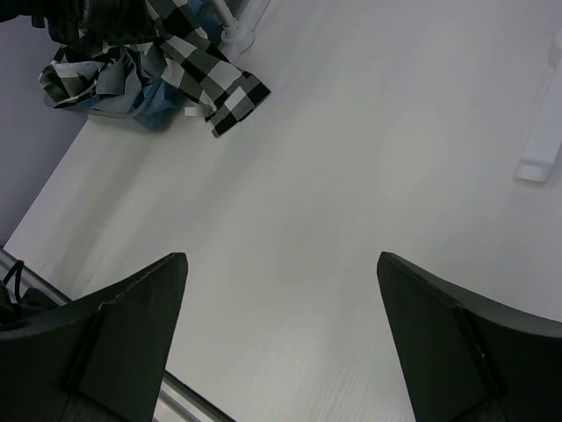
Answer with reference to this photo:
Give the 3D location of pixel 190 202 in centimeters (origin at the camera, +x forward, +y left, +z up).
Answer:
(53.8, 14.8, 1.9)

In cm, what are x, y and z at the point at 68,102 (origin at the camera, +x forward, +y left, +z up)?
(63.1, 40.2, 20.8)

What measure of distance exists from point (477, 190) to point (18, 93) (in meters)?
0.822

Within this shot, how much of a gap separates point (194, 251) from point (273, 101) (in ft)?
0.882

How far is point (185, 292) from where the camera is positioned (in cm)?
47.5

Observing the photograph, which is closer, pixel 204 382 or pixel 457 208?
pixel 457 208

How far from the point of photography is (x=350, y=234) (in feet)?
1.366

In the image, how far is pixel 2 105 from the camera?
65.5 centimetres

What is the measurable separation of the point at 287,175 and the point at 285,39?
0.283 metres

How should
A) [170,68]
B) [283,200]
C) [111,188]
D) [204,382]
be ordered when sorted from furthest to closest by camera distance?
1. [111,188]
2. [170,68]
3. [283,200]
4. [204,382]

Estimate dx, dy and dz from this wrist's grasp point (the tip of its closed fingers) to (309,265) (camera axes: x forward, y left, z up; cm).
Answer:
(27.2, -3.2, -4.2)

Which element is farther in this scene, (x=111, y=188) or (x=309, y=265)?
(x=111, y=188)

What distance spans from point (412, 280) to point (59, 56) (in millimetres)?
778

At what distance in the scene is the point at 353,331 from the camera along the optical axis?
37.1cm

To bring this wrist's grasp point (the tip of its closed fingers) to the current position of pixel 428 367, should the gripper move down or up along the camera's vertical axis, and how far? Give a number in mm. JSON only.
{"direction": "down", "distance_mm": 25}

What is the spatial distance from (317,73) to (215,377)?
0.461 m

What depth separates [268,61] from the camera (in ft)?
1.972

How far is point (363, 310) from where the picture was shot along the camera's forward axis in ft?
1.232

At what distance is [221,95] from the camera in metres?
0.547

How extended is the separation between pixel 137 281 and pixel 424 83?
18.44 inches

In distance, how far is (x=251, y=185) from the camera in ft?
1.658

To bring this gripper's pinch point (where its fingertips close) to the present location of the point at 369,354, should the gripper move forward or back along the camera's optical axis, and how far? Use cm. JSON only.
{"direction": "forward", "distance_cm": 20.7}

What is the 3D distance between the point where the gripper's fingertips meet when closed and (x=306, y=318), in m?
0.268

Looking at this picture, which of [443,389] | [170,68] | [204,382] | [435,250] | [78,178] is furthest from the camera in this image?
[78,178]

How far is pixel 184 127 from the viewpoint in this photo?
2.025ft

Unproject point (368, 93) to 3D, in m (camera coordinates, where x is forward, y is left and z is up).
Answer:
(0.490, -0.120, 0.173)

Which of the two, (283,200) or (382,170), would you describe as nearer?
(382,170)
